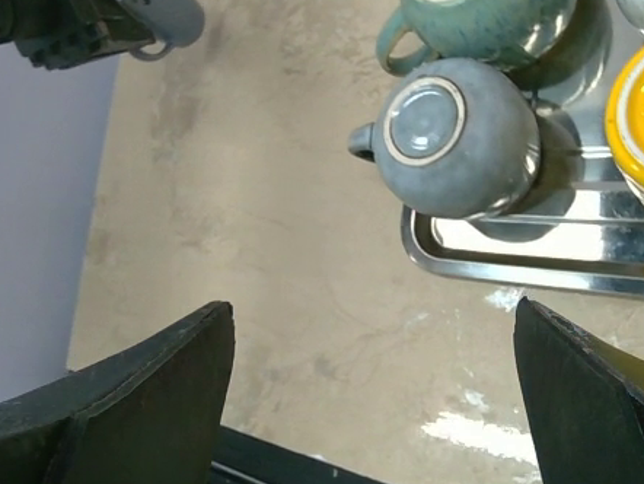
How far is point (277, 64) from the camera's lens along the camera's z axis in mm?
547

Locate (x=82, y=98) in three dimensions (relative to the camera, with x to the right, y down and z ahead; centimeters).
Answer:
(-29.7, -17.9, 74.4)

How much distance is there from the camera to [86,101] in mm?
748

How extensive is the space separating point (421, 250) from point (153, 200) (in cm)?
35.6

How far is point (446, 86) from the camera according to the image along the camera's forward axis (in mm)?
314

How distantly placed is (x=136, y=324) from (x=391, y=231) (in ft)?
1.101

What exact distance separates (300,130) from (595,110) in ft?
0.834

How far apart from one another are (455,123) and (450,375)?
17.3 centimetres

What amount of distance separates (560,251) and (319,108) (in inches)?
9.81

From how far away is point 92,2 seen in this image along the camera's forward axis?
451 mm

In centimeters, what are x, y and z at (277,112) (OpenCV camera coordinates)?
(-4.0, -11.9, 53.7)

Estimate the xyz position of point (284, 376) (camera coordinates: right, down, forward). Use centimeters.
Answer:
(-3.0, 11.2, 48.2)

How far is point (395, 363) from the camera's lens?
16.26 inches

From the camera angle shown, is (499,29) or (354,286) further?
(354,286)

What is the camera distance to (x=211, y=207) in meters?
0.578

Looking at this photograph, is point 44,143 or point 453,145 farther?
point 44,143

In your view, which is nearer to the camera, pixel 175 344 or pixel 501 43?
pixel 175 344

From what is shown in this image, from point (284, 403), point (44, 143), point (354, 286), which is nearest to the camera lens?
point (354, 286)

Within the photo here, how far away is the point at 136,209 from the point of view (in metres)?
0.668

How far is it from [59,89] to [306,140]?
0.385 m

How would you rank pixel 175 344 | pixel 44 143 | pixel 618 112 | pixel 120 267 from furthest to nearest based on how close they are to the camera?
pixel 44 143 → pixel 120 267 → pixel 618 112 → pixel 175 344

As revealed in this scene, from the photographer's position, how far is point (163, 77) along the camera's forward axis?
0.673 meters

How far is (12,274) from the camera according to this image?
0.698m
